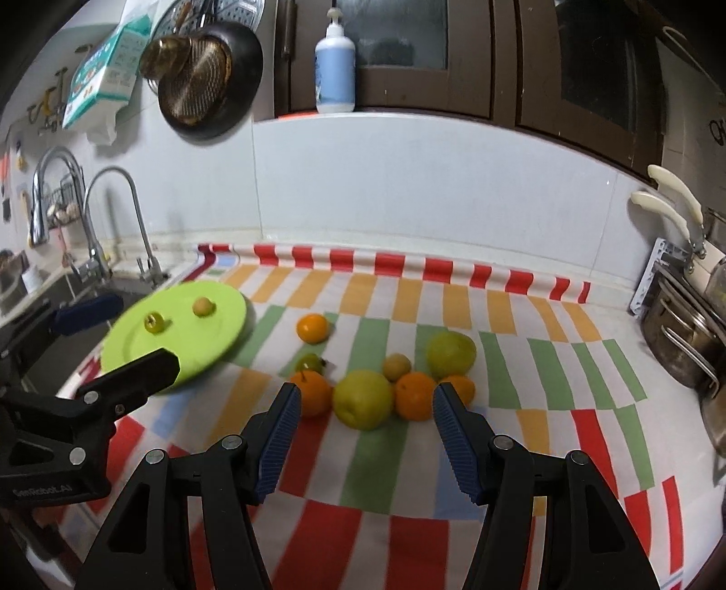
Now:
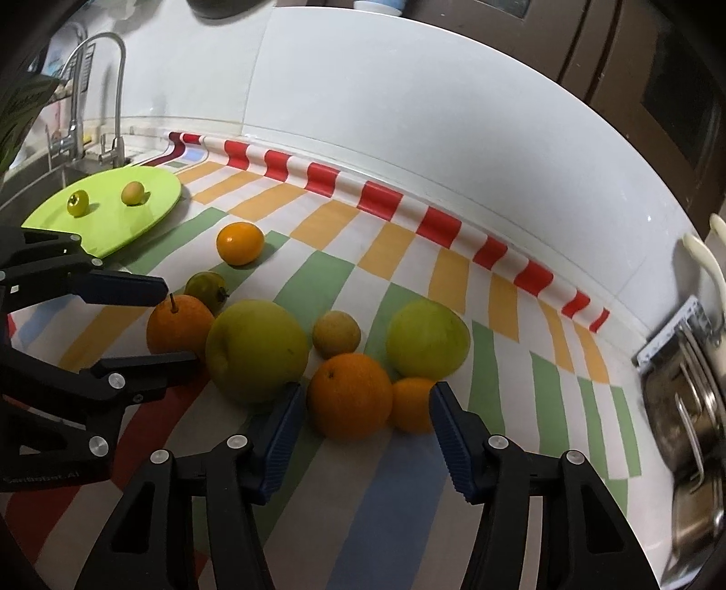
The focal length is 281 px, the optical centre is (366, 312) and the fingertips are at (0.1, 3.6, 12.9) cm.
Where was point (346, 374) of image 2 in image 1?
[410, 384]
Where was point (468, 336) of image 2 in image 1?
[474, 345]
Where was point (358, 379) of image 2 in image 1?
[417, 385]
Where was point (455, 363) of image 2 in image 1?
[470, 363]
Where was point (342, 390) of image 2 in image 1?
[412, 393]
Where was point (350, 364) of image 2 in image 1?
[410, 378]
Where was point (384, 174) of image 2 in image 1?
[387, 243]
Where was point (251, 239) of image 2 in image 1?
[321, 323]
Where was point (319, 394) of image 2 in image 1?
[400, 399]
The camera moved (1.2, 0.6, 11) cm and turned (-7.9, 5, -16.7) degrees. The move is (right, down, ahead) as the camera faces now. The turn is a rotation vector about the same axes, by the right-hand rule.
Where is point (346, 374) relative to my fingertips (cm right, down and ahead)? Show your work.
In image 1: (410, 384)
Lens distortion: too large to triangulate
Depth by eye: about 12.2 cm
Right of the camera = (x - centre x) * depth / focal length = (346 - 366) * 12.2 / 281 = -0.9 cm
Down from the camera = (y - centre y) * depth / focal length = (374 - 312) * 12.2 / 281 = 2.7 cm
From the fingertips = (right, down, depth) - fingertips = (-0.9, 2.7, 12.2) - (0.1, 3.6, 12.9) = (-1.0, -0.9, -0.7) cm
Would the fingertips close on that exact spot? maybe
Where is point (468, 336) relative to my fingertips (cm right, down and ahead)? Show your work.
In image 1: (474, 345)
Lens distortion: small
With the camera's turn undone = (474, 345) rotated by (7.9, -5, 16.7) degrees = (438, 331)
Parallax in x = 438 - 468 = -30 px
Pixels from centre = 438 - 366 = 72 px
Depth = (focal length * move right - pixels from centre * move ahead) / parallax = (281 * 1.2 - 72 * 11) / (-30) = (337.2 - 792) / (-30) = -454.8 / (-30) = 15.2 cm
Right of the camera: about 5.8 cm
Down from the camera: about 1.4 cm
From the fingertips = (right, down, depth) - fingertips = (5.8, 1.4, 15.2) - (0.1, 3.6, 12.9) = (5.7, -2.2, 2.3) cm
Would the fingertips close on that exact spot? no
